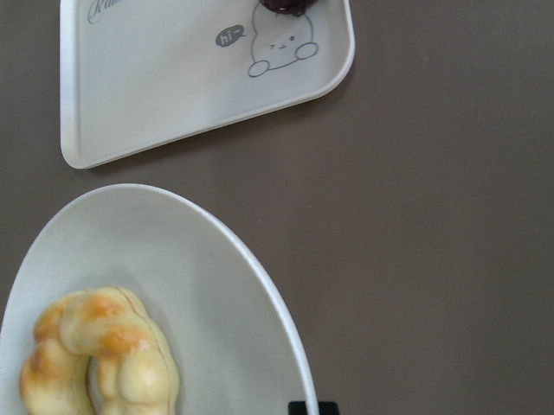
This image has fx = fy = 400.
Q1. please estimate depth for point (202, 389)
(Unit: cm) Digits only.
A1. 19.3

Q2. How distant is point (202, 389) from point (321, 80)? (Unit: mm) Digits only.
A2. 215

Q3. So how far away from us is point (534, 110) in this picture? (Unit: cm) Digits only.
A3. 23.1

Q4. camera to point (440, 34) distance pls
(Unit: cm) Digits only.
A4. 25.9

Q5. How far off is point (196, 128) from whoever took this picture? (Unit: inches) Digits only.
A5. 13.4

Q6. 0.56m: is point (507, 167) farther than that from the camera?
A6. no

